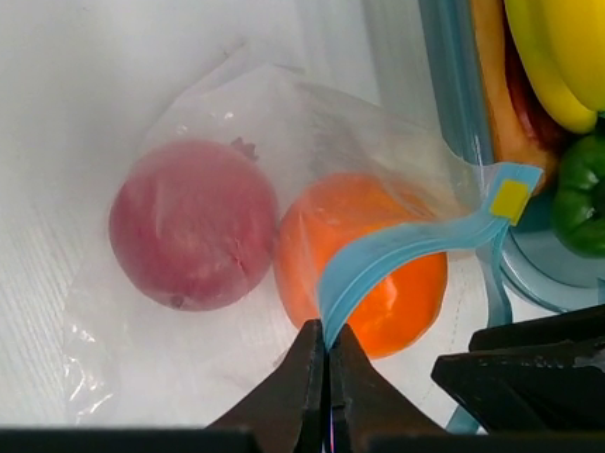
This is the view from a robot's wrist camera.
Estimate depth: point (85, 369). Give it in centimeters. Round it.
31
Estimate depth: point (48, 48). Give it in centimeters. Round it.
30
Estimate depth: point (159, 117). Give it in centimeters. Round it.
31
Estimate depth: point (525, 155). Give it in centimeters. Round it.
33
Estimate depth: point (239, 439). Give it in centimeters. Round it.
3
